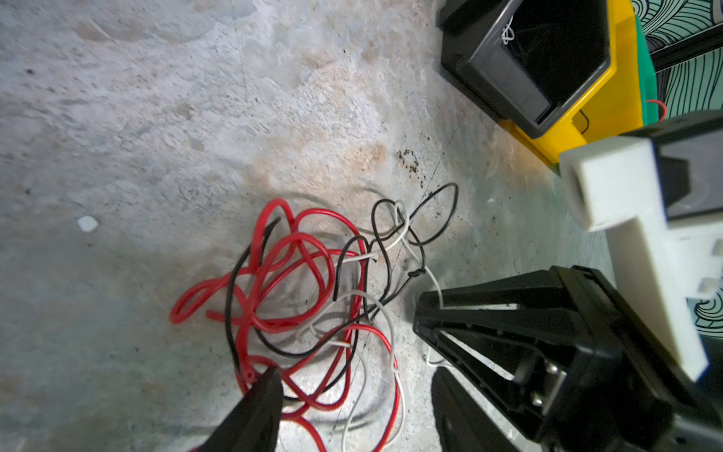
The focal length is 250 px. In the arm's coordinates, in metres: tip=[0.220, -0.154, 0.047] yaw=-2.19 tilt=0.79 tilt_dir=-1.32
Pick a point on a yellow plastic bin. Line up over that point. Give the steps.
Yellow plastic bin: pixel (611, 104)
Where the gripper would land: (312, 350)
Offset right in the image ≈ 0.336 m
Offset up in the image ≈ 0.204 m
Image right, in the arm's axes = (cos(yaw), sin(yaw)) = (cos(-2.19), sin(-2.19)) = (-0.580, -0.814)
Image up, in the arm's axes = (-sin(yaw), cos(yaw)) = (0.814, -0.580)
Move = offset right × image right + offset up × image up = 0.336 × (-0.580, -0.814) + 0.204 × (0.814, -0.580) = (-0.029, -0.392) m
New position = tip + move = (0.220, -0.154) + (-0.029, -0.392) = (0.191, -0.546) m
Length of the move = √((-0.029)² + (-0.392)²) = 0.393 m
Already lined up (within 0.02 m)? 0.393 ≥ 0.02, so no
